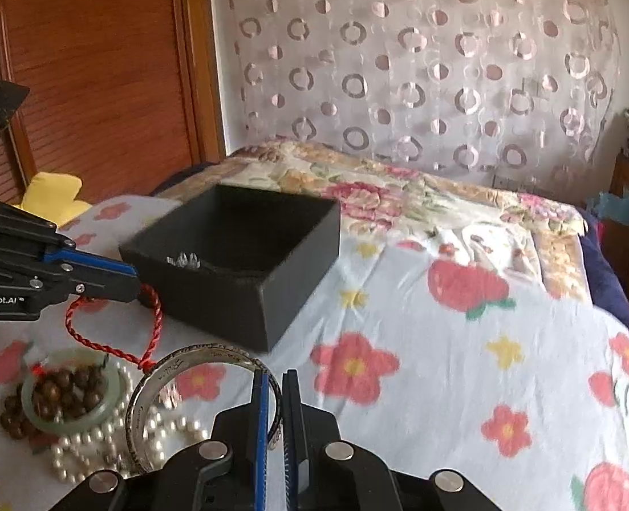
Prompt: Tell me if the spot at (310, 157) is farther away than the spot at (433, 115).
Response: no

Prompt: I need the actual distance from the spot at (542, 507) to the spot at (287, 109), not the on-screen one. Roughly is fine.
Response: 2.2m

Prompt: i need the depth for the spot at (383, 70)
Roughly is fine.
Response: 1.8m

